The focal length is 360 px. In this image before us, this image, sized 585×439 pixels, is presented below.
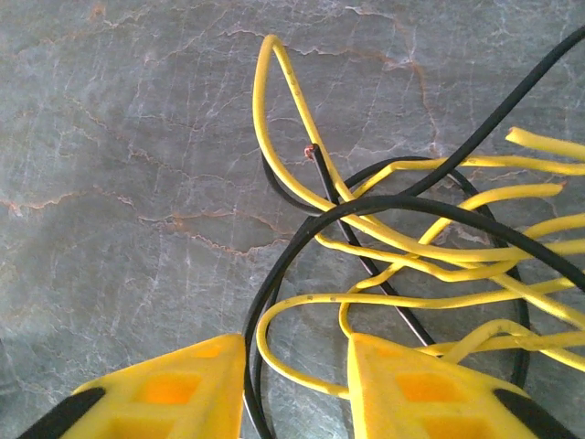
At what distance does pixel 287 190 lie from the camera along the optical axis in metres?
0.149

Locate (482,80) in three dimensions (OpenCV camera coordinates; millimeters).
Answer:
(64, -47, 121)

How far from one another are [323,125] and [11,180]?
246 mm

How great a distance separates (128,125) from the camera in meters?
0.206

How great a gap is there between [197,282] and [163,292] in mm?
22

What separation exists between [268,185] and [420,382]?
4.03 inches

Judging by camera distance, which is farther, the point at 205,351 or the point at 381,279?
the point at 381,279

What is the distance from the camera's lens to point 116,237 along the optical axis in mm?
193

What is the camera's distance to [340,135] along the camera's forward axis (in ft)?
0.467

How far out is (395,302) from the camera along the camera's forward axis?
118mm

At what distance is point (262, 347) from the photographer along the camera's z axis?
0.436 ft

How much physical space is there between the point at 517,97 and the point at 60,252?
24.4 centimetres

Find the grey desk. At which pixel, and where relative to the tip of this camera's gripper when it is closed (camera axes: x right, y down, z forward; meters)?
[119,138], offset (-0.104, -0.081, 0.115)

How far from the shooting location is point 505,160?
0.366 feet

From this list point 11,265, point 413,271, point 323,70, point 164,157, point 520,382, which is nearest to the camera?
point 520,382

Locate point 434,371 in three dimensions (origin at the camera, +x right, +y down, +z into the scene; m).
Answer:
(0.027, 0.031, 0.070)

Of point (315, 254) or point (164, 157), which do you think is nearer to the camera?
point (315, 254)

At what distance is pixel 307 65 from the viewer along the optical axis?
0.512ft
